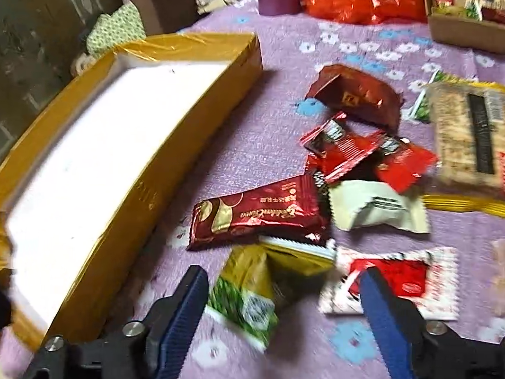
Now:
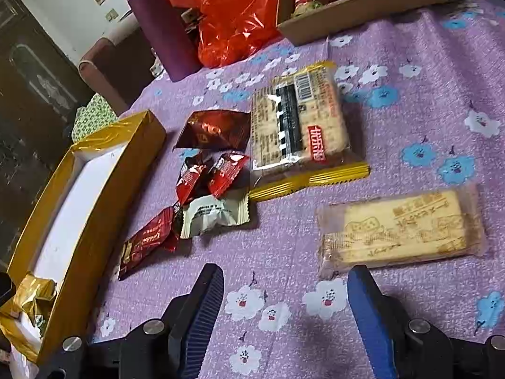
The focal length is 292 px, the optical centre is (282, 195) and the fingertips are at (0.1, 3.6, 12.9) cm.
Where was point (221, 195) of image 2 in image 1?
[404, 190]
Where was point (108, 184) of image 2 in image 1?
[193, 111]
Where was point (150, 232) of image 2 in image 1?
[273, 202]
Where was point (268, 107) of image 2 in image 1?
[457, 108]
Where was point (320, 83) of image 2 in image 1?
out of view
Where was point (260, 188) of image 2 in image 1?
[436, 196]
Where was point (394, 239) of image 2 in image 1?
out of view
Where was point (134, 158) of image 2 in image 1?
[228, 87]
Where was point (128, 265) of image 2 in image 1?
[218, 236]
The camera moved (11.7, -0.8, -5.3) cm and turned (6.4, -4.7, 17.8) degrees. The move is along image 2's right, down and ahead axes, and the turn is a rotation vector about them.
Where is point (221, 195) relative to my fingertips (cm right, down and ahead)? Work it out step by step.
Same point in image 1: (404, 190)
Lens distortion: small
With the camera's turn undone = (404, 190) rotated by (-6.4, 4.7, -17.8) degrees = (430, 180)
Disparity in x = 430 - 221 = 209 px
Pixels from centre = 430 - 282 = 148 px
Depth = (focal length * move right - pixels from centre * move ahead) / disparity = (292 * 11.7 - 148 * (-5.3)) / 209 = (3416.4 - (-784.4)) / 209 = 4200.8 / 209 = 20.1 cm
Right of the camera = (x - centre x) * depth / focal length = (221 - 282) * 20.1 / 292 = -4.2 cm
Down from the camera = (y - centre y) * depth / focal length = (195 - 195) * 20.1 / 292 = 0.0 cm
Offset = (right, down, depth) - fingertips = (-4.2, 0.0, 20.1) - (0.1, 3.6, 12.9) = (-4.3, -3.6, 7.2) cm
Between the fingers? no
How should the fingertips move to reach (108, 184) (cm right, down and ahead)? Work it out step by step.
Same point in image 1: (193, 111)
Lens distortion: too large to triangulate
Depth ≈ 25.7 cm
Right of the camera ≈ -17.7 cm
Down from the camera ≈ -1.1 cm
Offset = (right, down, depth) - fingertips = (-17.7, -1.1, 25.7) - (0.1, 3.6, 12.9) = (-17.8, -4.7, 12.8) cm
Between the fingers? no
